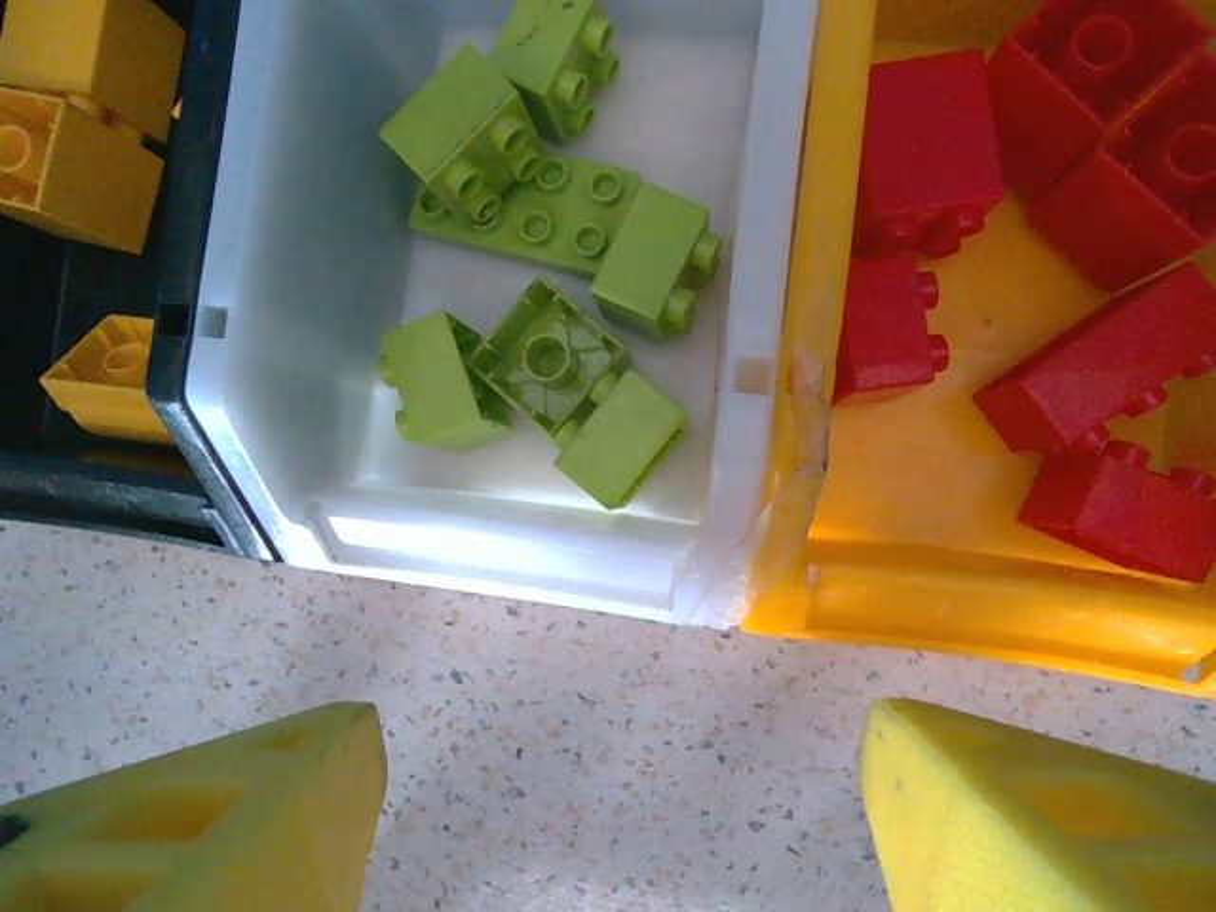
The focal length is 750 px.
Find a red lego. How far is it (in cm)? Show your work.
Location: (931, 185)
Opposite edges: (929, 57), (929, 255)
Span in the image = 255 - 57 = 198 px
Real span ~ 4.8 cm
Depth = focal length * real span / span in the image = 750 * 4.8 / 198 = 18.2 cm
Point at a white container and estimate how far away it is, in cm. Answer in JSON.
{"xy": [314, 270], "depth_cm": 17.9}
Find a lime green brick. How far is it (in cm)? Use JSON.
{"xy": [453, 413], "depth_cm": 19.4}
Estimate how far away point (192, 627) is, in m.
0.24
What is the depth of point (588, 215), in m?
0.21
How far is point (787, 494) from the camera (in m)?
0.14
